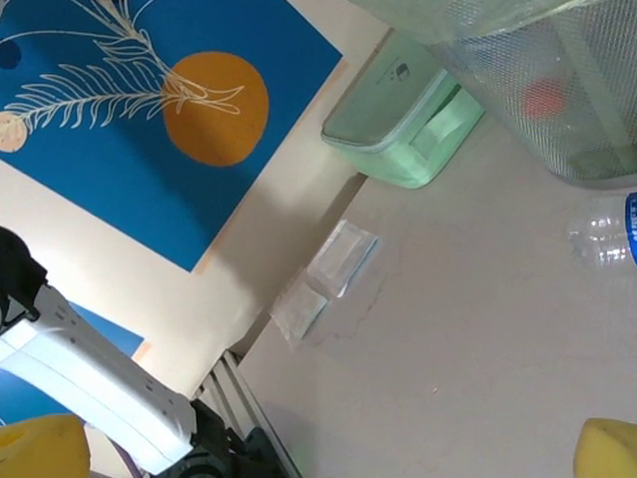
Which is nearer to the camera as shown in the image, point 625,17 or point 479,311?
point 625,17

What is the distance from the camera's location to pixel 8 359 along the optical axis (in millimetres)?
389

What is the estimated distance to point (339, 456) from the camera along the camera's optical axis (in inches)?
20.60

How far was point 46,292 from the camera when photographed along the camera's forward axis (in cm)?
41.4

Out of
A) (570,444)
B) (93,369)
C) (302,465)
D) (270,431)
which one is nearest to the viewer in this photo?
(570,444)

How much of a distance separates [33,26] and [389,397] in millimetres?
607

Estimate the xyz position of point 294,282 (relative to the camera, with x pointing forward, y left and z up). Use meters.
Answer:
(0.786, 0.036, -0.066)

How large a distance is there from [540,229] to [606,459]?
1.445 feet

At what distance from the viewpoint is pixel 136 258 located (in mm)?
754

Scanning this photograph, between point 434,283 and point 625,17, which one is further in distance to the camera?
point 434,283

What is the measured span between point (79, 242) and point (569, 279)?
2.025 ft

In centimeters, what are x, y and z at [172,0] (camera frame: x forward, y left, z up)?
(69.6, 19.5, 31.7)

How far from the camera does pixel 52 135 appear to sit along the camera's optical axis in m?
0.673

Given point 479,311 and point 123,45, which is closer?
point 479,311

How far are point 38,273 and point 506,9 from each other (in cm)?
40.0

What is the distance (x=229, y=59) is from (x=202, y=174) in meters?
0.169

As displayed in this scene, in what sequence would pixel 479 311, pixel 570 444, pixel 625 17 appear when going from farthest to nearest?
pixel 479 311, pixel 570 444, pixel 625 17

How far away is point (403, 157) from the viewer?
0.652 m

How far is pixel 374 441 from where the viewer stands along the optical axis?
0.497m

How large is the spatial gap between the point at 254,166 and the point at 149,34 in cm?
22.9

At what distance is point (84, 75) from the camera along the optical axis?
0.672m

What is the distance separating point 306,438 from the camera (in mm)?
577

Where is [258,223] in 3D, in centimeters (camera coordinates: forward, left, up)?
(81.9, 9.5, 2.4)
